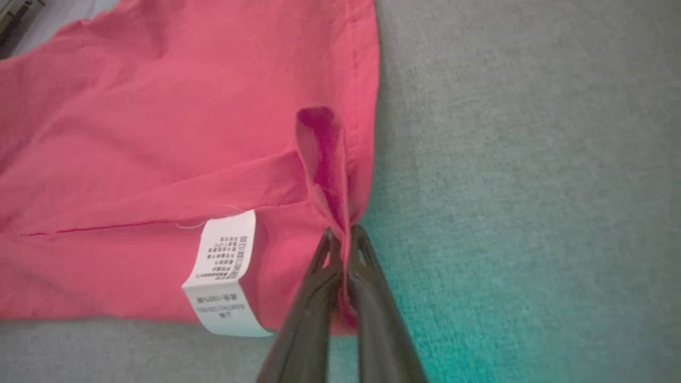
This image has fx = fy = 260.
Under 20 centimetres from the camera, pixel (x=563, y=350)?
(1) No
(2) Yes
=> 2
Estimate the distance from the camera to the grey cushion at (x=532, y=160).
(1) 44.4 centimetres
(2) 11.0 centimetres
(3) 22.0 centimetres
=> 2
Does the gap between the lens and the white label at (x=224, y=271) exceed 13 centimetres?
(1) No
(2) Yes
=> 1
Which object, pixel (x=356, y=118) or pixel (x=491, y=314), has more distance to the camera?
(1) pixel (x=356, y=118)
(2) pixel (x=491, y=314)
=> 1
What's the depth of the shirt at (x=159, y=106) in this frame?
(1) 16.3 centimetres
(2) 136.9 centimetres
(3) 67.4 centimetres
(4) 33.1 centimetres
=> 1
